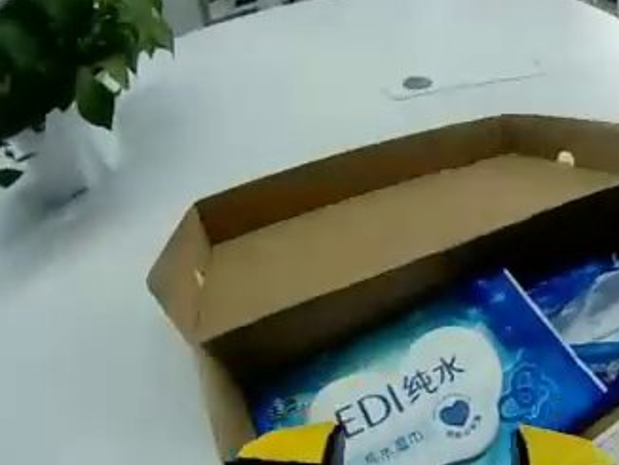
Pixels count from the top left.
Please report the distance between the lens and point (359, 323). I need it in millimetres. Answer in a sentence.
The camera depth at point (359, 323) is 214 millimeters.
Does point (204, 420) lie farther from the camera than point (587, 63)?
no
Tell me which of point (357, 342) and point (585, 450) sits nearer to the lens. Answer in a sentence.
Comparing point (357, 342) and point (585, 450), the smaller distance from the camera belongs to point (585, 450).
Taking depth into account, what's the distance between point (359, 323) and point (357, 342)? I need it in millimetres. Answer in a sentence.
Point (359, 323) and point (357, 342) are 14 millimeters apart.
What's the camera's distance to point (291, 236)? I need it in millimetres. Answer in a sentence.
The estimated depth of point (291, 236) from the camera is 291 millimeters.
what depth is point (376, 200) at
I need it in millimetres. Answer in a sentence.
Point (376, 200) has a depth from the camera of 310 millimeters.
